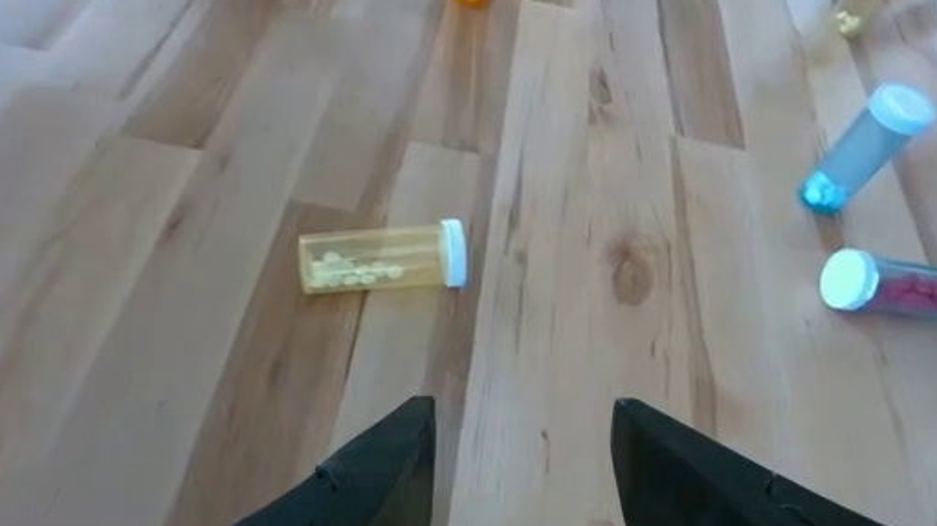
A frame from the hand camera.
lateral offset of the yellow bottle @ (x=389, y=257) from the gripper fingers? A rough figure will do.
left: 5cm
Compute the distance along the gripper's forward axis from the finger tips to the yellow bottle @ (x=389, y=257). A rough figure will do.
approx. 14cm
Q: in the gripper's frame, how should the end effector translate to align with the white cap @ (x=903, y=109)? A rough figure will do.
right: 17cm, up: 6cm
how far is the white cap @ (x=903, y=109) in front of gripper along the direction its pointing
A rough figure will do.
approx. 18cm
